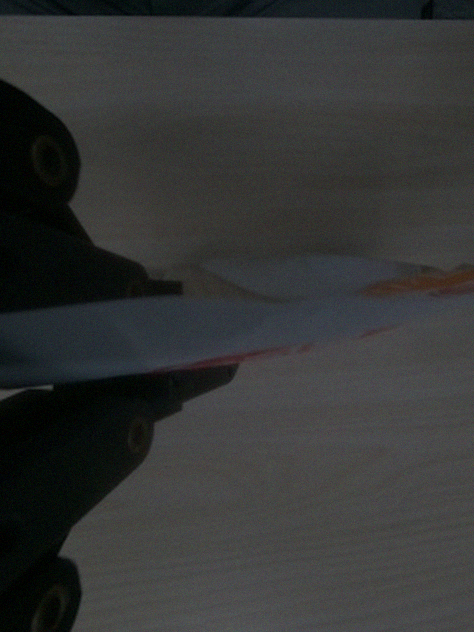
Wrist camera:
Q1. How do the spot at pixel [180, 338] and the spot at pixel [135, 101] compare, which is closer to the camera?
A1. spot at pixel [180, 338]

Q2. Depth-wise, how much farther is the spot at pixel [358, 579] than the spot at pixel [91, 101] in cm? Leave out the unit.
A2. 6.5

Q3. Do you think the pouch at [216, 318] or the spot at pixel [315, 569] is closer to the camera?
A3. pouch at [216, 318]

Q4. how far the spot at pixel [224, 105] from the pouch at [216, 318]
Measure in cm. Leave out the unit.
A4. 18.4

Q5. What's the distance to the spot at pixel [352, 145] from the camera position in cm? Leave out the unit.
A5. 23.2

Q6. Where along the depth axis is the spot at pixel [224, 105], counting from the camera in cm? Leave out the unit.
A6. 22.1

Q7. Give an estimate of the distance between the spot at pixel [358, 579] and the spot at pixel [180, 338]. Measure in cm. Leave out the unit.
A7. 27.6

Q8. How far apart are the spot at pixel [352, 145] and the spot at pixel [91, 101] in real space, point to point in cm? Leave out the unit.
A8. 13.9

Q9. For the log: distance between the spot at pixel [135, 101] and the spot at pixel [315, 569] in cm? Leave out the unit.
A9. 29.3

